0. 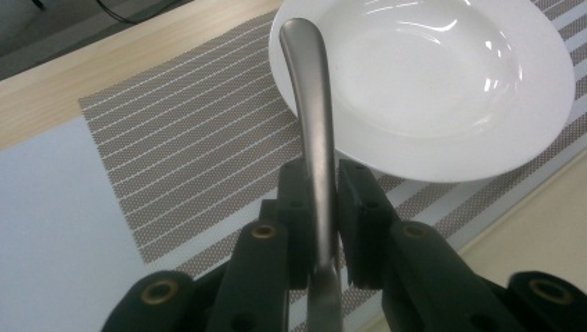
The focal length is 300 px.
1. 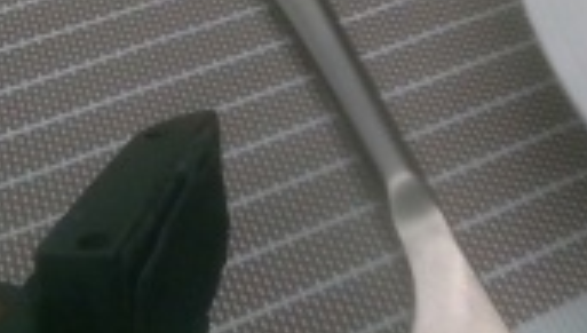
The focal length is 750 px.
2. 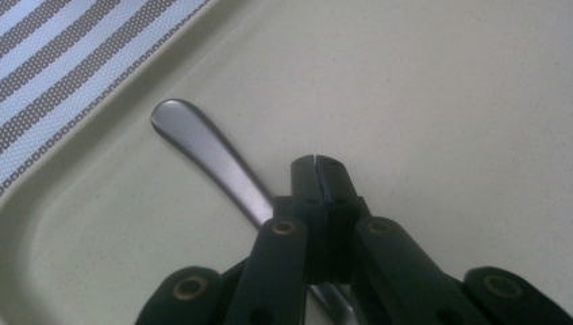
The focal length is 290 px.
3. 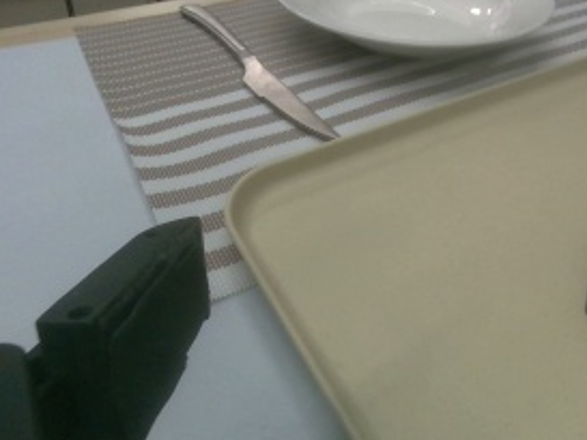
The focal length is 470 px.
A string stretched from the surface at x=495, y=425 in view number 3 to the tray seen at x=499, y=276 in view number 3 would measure 6 cm.
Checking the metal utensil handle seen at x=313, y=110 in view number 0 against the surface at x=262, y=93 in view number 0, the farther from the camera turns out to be the surface at x=262, y=93 in view number 0.
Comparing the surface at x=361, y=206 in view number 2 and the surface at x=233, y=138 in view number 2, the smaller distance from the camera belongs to the surface at x=361, y=206 in view number 2.
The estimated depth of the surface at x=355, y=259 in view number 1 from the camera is 16 cm.
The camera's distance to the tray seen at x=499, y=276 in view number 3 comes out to 19 cm.
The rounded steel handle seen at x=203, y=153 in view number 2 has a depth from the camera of 12 cm.
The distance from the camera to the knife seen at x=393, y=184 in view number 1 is 17 cm.
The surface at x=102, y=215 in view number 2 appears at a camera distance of 12 cm.
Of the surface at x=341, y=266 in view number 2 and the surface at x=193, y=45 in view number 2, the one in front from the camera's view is the surface at x=341, y=266 in view number 2.
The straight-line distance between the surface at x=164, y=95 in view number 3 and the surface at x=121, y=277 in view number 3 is 25 cm.
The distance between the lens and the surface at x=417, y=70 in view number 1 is 19 cm.
